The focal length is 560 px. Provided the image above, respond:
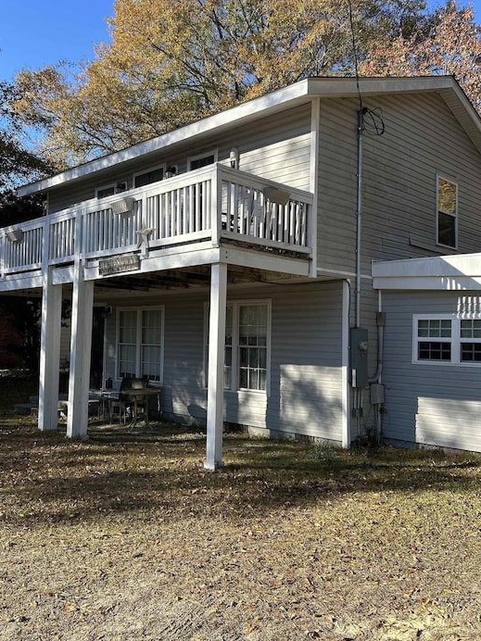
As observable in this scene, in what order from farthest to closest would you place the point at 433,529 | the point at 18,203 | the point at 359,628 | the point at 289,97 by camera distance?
1. the point at 18,203
2. the point at 289,97
3. the point at 433,529
4. the point at 359,628

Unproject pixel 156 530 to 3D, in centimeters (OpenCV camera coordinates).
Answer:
(-81, 202, 545)

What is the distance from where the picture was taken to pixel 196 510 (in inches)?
239

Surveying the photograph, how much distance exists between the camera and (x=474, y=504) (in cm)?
641

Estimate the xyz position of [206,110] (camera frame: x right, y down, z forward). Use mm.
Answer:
(-1384, -8460, 22586)

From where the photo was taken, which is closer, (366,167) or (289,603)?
(289,603)

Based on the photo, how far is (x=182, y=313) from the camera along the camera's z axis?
12.5 metres

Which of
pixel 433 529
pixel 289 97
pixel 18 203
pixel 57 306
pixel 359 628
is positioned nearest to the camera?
pixel 359 628

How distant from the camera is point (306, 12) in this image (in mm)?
20656

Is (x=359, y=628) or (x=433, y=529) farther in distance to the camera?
(x=433, y=529)

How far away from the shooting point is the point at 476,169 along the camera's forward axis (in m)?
13.1

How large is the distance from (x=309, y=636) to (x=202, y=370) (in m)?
8.53

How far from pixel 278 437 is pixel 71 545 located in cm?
584

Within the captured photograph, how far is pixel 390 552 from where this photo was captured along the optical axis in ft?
16.3

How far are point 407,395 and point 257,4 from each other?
59.3 ft

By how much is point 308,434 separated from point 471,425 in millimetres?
2655

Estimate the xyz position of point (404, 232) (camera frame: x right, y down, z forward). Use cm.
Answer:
(314, -168, 1084)

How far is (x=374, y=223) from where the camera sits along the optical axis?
10.1m

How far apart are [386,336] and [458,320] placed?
4.33ft

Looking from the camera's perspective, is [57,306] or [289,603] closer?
[289,603]

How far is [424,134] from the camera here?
1139cm

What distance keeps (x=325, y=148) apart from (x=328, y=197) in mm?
801

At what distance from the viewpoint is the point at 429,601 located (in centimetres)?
403
